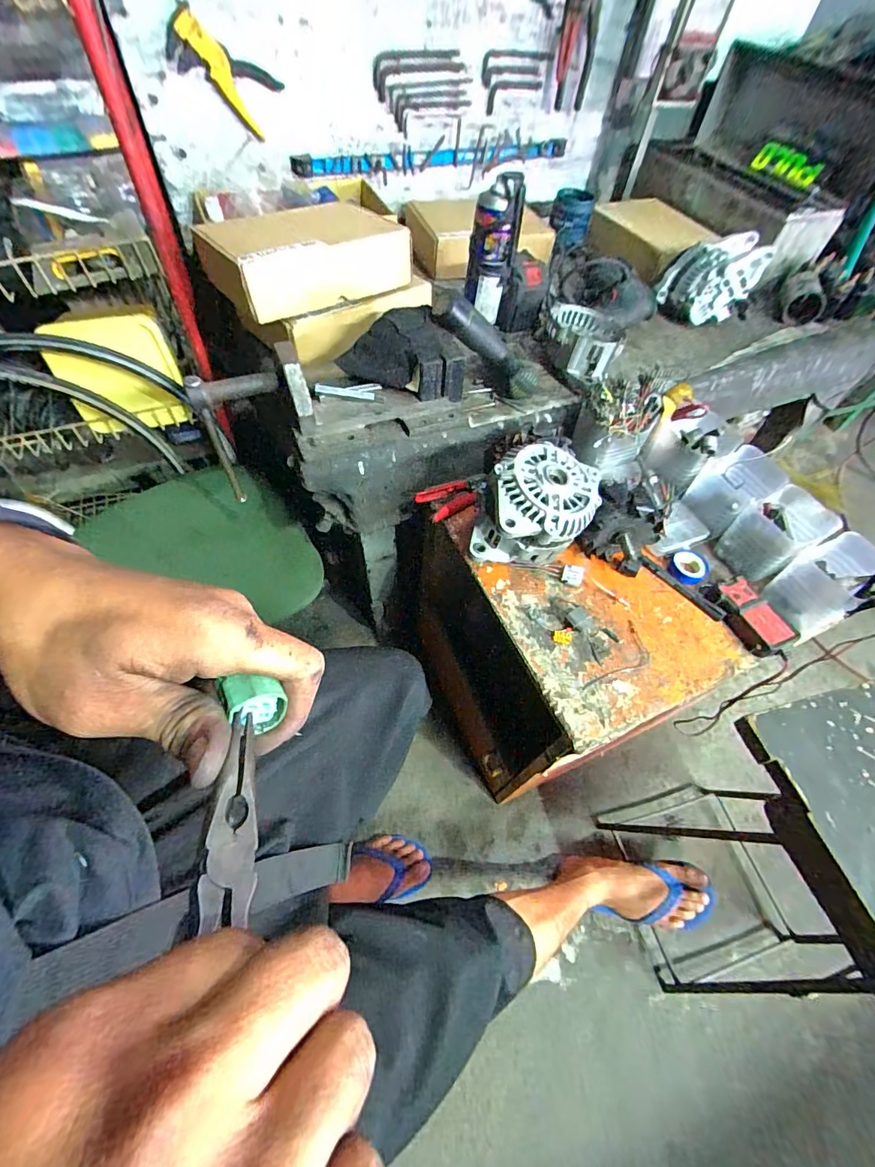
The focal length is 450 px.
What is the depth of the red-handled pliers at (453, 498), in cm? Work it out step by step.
Opposite edges: (414, 503), (485, 480)
Actual span across the view ≈ 11.6 cm
Apparent span = √((485 - 414)² + (503 - 480)²) = 75 px
Depth = focal length · actual span / apparent span = 450 · 11.6 / 75 = 69.6 cm
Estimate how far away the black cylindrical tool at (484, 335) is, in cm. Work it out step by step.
Opposite edges: (432, 289), (533, 395)
Actual span across the view ≈ 22.2 cm
Apparent span = √((533 - 432)² + (395 - 289)²) = 146 px
Depth = focal length · actual span / apparent span = 450 · 22.2 / 146 = 68.4 cm
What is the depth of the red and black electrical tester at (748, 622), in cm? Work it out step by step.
Opposite edges: (717, 583), (781, 651)
Actual span across the view ≈ 12.7 cm
Apparent span = √((781 - 717)² + (651 - 583)²) = 93 px
Depth = focal length · actual span / apparent span = 450 · 12.7 / 93 = 61.5 cm
